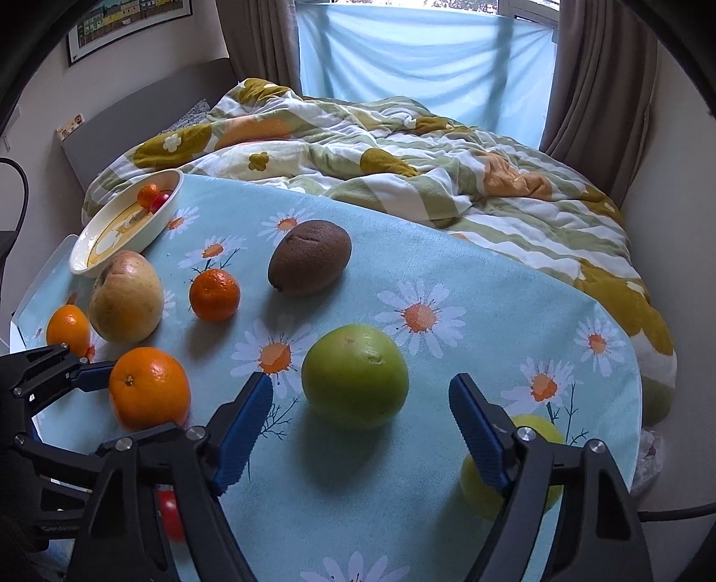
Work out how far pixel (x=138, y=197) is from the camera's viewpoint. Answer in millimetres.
~266 millimetres.
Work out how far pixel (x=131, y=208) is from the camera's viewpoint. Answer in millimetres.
~294 millimetres.
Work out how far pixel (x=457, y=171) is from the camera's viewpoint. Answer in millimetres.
~544 millimetres.
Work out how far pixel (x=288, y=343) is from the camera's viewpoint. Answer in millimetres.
~173 millimetres.
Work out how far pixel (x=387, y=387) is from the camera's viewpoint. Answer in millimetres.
~115 millimetres.
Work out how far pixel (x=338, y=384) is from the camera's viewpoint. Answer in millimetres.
~117 millimetres.
